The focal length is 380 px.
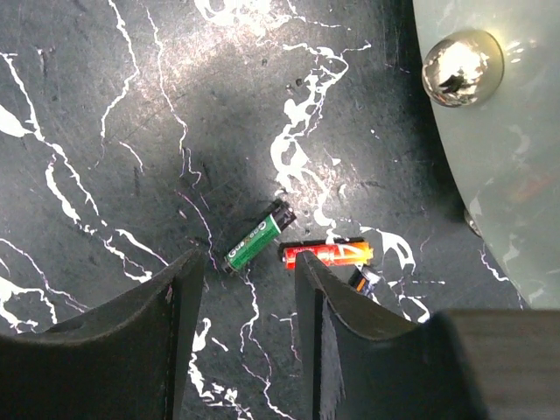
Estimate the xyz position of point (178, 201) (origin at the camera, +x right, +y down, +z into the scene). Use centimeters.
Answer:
(-4.8, -0.4, 17.7)

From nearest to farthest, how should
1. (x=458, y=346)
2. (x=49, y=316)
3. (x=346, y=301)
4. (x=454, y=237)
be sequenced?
1. (x=458, y=346)
2. (x=346, y=301)
3. (x=49, y=316)
4. (x=454, y=237)

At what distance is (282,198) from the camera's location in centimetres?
18.4

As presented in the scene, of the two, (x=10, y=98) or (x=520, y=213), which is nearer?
(x=520, y=213)

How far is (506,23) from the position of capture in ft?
0.343

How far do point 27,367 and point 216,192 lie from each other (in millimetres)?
138

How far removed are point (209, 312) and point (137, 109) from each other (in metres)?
0.105

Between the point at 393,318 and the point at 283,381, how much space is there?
15.3cm

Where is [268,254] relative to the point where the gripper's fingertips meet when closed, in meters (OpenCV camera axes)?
(0.007, 0.003, 0.042)

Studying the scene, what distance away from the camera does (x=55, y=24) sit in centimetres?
15.0

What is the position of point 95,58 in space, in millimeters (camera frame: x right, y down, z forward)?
(-77, -63, 155)

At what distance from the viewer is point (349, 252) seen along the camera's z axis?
187 millimetres

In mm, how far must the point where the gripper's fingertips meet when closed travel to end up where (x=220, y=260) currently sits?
43

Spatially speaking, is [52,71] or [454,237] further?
[454,237]

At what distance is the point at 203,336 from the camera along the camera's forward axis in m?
0.198

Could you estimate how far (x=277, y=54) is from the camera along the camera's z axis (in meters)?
0.166

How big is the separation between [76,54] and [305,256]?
0.125 metres

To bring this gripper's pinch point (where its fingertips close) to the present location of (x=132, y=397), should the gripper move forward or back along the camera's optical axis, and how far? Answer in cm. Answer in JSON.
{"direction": "back", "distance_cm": 8.0}

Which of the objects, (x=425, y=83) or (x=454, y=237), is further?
(x=454, y=237)

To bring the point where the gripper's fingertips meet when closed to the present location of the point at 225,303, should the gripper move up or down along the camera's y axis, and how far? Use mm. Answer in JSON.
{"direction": "down", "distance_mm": 29}

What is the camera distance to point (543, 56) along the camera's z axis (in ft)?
0.321

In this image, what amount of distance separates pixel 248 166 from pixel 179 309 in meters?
0.086

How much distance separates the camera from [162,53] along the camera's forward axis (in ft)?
0.521

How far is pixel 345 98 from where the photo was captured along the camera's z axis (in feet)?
0.577

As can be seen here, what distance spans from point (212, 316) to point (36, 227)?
0.094 meters

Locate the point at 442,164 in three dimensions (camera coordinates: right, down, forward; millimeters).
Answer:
(81, -23, 192)

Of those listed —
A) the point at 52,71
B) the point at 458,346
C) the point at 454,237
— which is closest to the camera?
the point at 458,346
